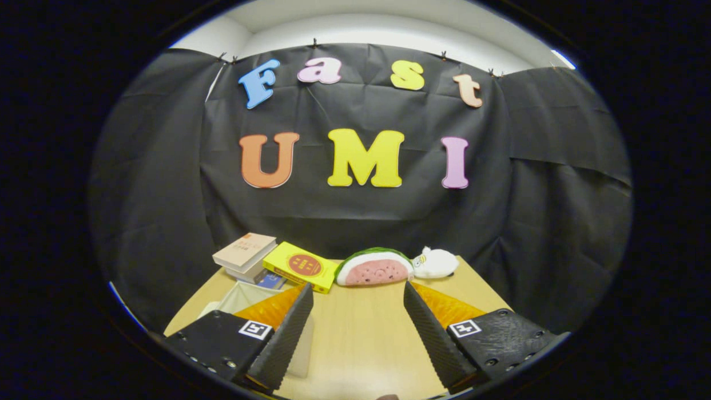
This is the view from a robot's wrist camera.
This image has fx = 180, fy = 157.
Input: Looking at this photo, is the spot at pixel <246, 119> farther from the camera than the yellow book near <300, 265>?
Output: Yes
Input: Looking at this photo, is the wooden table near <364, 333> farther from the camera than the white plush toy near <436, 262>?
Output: No
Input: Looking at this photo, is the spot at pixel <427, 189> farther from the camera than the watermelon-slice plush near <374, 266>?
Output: Yes
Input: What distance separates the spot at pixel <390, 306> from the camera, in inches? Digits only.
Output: 19.5
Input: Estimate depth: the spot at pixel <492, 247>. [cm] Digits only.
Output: 92.8
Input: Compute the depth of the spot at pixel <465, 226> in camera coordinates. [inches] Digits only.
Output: 36.3
